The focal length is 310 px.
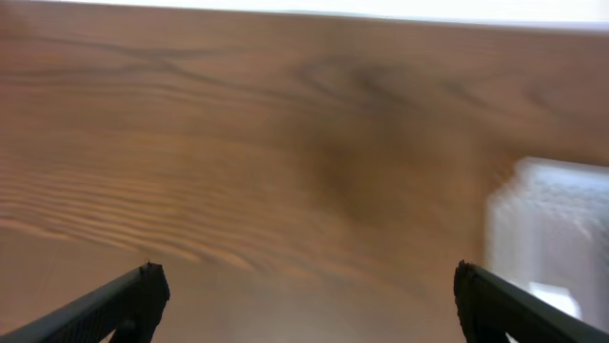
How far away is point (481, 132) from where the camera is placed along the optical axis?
1.181 ft

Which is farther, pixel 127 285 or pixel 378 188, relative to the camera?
pixel 378 188

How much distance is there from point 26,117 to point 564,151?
0.684m

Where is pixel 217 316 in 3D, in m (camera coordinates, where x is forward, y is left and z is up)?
(0.315, 0.092, -0.148)

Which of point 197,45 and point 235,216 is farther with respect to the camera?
point 197,45

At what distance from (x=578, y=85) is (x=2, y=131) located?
0.746 metres

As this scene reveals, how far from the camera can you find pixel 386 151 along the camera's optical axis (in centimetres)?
36.1

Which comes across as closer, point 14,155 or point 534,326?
point 534,326

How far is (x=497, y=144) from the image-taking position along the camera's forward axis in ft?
1.159

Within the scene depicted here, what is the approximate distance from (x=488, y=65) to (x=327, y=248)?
307 millimetres

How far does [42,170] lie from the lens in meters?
0.391

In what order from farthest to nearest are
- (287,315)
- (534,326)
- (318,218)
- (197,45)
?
(197,45)
(318,218)
(287,315)
(534,326)

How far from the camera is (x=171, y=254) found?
1.118 ft

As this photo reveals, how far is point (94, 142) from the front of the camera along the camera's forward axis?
39.9cm

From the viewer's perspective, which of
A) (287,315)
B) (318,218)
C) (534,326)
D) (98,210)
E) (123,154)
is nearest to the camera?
(534,326)

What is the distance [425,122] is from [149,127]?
348 millimetres

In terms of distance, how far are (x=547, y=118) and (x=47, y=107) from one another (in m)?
0.648

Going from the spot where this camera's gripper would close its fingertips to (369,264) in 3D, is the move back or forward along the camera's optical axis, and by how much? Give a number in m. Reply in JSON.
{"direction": "forward", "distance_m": 0.225}

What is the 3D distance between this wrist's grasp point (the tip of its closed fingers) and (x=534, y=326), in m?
0.058

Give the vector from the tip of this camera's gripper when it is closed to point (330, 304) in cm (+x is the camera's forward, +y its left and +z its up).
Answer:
(21.5, -2.5, -9.9)

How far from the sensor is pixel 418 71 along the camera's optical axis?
39.4cm

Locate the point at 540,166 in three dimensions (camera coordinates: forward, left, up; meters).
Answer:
(0.341, -0.260, 0.007)

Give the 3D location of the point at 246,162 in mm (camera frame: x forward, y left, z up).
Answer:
(371, 72, 12)

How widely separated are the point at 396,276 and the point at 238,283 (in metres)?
0.164

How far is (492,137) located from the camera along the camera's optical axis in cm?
35.6

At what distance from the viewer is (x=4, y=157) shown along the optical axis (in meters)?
0.402

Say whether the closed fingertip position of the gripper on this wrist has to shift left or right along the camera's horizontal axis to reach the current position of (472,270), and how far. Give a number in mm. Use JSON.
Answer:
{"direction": "right", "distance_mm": 48}
